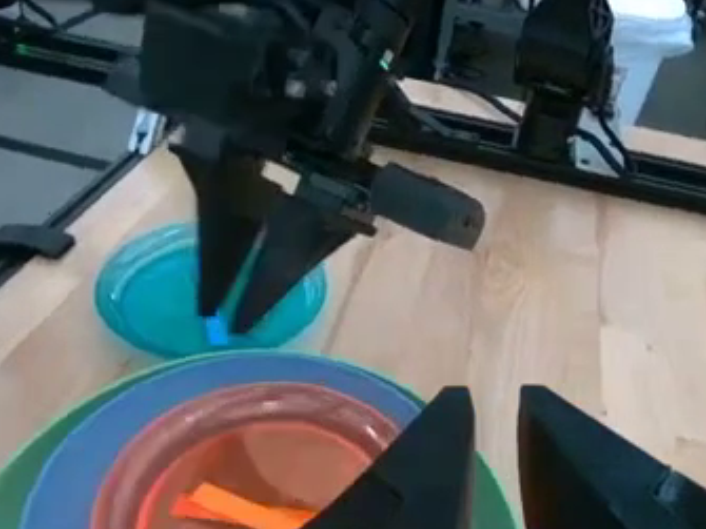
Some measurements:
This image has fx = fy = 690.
Q1. Compute the depth of point [51, 525] in camera coordinates. Answer in a sentence.
A1. The camera is separated from point [51, 525] by 0.298 metres.

Q2. Which is farther out, point [409, 508] or point [296, 471]? Answer in a sentence.
A2. Between point [409, 508] and point [296, 471], the one lying at greater depth is point [296, 471].

Q3. Depth of point [60, 108] from the viewer? Answer in a sentence.
A3. The camera's distance to point [60, 108] comes out to 2.349 metres.

Q4. What's the range from the camera to point [576, 502]? Answer in a sentence.
A4. The distance from the camera to point [576, 502] is 0.072 metres.

Q5. Which of these is closer to the viewer: point [519, 294] or point [234, 260]? Answer in a sentence.
A5. Of point [519, 294] and point [234, 260], nearest the camera position is point [234, 260].

Q6. how far away is point [519, 294] from point [576, 502]
Answer in a sentence.
A6. Point [576, 502] and point [519, 294] sit about 0.442 metres from each other.

Q7. How far is point [234, 260] away from point [60, 108]? Answer in a sentence.
A7. The Euclidean distance from point [234, 260] to point [60, 108] measures 2.265 metres.

